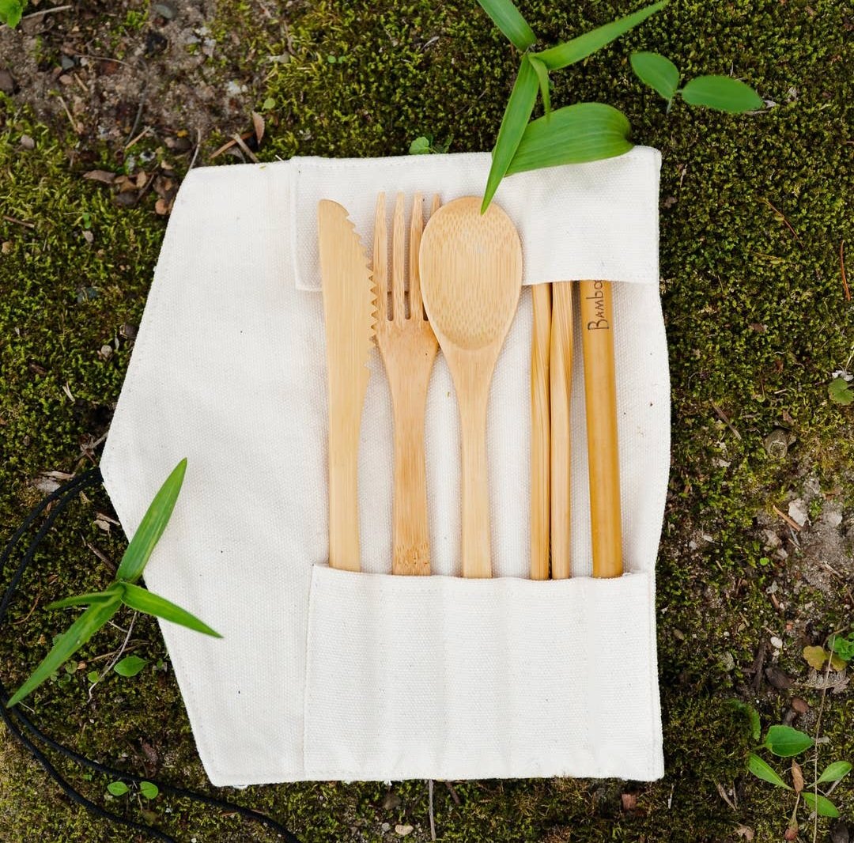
depth at the bamboo fork at (404, 377): 423 mm
distance camera to the white fabric roll: 424 mm
the white fabric roll width across: 196 mm
